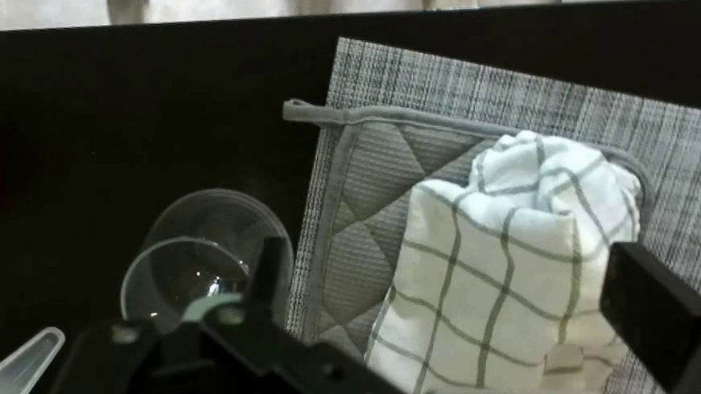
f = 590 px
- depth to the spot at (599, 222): 31.7 centimetres.
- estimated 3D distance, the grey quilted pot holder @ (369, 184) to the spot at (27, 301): 25.3 centimetres.
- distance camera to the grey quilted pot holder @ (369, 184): 38.1 centimetres.
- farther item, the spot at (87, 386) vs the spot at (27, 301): The spot at (27, 301).
